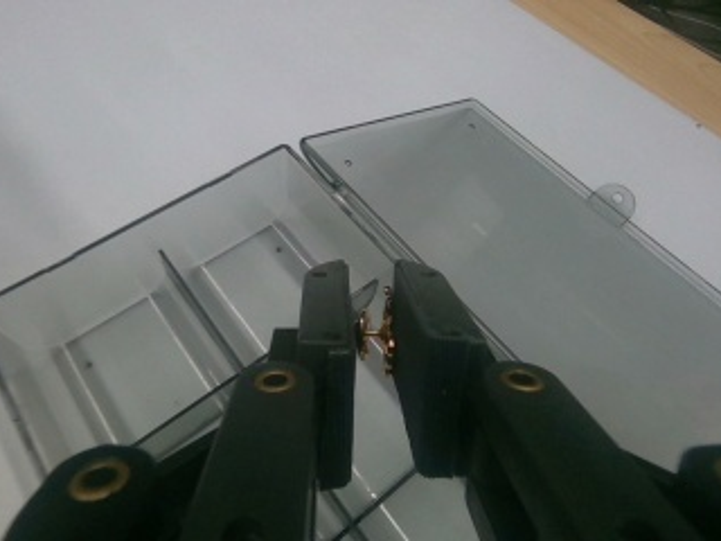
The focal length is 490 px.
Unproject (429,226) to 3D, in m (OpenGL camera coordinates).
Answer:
(0.031, 0.020, -0.232)

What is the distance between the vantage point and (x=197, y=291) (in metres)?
0.199

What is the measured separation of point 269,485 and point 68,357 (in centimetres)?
16.5

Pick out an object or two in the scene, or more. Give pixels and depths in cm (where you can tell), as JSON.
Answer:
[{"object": "lid", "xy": [562, 260], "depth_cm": 23.2}, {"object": "box", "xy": [120, 327], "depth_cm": 18.8}, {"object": "small gold stud", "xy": [390, 343]}]

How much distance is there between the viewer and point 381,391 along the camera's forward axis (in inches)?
7.41

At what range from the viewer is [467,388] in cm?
7.6

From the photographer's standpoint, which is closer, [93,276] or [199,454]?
[199,454]

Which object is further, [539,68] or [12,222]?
[539,68]

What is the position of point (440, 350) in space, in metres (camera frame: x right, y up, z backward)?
(0.012, -0.012, -0.075)

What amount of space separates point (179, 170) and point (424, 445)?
19.8 centimetres

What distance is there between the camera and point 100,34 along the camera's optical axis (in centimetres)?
27.6

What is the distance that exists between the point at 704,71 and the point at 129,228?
380 millimetres

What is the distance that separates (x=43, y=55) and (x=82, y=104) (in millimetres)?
51

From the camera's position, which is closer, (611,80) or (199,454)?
(199,454)

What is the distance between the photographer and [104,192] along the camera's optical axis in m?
0.221

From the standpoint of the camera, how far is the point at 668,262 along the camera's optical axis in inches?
9.41

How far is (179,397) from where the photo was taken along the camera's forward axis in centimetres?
17.8

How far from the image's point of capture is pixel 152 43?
27.6 cm
